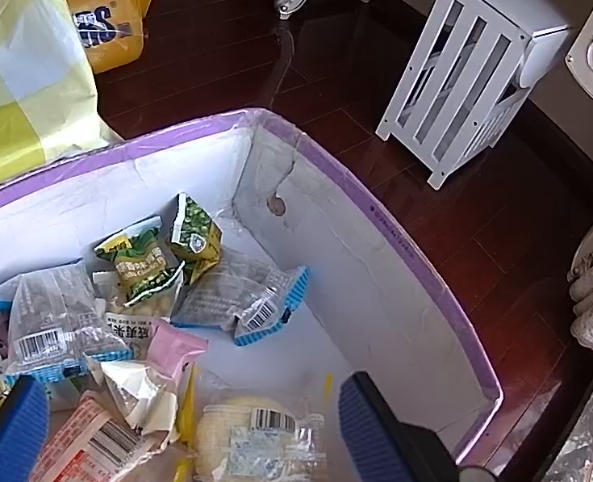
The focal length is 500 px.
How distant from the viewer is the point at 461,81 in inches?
40.41

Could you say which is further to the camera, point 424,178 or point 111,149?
point 424,178

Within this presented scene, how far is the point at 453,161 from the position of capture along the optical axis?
114.8 centimetres

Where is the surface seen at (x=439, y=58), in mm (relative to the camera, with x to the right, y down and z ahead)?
(334, -403, 1037)

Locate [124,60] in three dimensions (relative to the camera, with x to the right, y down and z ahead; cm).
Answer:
(-38.8, -42.8, 106.4)

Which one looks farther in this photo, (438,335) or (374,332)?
(374,332)

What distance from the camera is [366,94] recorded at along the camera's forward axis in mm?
1392

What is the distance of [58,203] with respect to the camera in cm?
27.5

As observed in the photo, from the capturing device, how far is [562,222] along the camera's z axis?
1.34 meters

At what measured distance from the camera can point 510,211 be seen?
4.219 feet

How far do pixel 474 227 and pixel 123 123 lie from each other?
2.911 ft

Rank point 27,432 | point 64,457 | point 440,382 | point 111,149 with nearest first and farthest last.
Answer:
point 27,432
point 64,457
point 111,149
point 440,382

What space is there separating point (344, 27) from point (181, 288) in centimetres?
150.0

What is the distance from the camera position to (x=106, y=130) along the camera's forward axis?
274 mm

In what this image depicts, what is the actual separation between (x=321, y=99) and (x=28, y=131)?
114.6 centimetres

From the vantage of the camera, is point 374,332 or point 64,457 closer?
point 64,457

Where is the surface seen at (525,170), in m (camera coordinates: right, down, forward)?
(0.722, -0.216, 1.426)

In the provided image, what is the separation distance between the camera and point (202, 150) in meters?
0.32

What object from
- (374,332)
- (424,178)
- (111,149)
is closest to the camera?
(111,149)

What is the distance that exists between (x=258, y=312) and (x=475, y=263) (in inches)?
36.47

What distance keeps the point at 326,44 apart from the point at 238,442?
4.733 feet

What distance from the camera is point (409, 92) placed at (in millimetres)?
1136

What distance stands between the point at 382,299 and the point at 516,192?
3.908 feet
